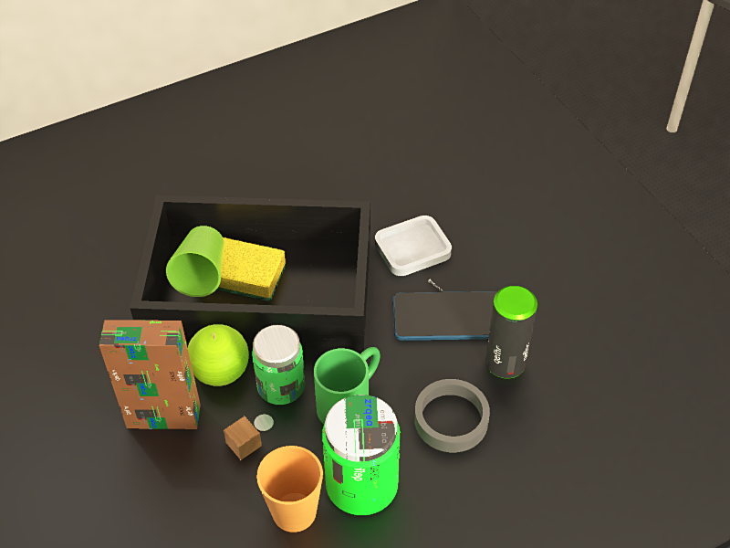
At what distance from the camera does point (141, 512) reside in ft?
4.188

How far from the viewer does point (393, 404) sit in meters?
1.371

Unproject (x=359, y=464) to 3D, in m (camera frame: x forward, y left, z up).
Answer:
(1.180, 0.006, -0.209)

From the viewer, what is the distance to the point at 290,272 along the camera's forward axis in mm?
1507

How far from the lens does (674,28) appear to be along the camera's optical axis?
3227 mm

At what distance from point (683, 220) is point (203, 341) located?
5.678 ft

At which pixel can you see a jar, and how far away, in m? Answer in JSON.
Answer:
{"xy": [278, 364], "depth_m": 1.301}

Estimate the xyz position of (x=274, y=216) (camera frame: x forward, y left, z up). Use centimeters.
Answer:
(151.0, 12.8, 8.0)

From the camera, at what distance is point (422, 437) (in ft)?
4.375

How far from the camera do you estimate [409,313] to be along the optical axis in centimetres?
145.3

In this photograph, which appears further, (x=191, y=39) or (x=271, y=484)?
(x=191, y=39)

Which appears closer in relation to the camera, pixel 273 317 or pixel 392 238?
pixel 273 317

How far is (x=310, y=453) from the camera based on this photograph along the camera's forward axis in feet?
4.015

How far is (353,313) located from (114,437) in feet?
1.106

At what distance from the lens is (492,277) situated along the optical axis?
150.4cm

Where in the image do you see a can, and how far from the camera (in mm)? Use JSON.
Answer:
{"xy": [510, 331], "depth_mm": 1312}

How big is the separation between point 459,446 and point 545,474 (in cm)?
10.9

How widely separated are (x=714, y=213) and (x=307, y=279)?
1.595 metres

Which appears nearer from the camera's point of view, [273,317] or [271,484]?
[271,484]
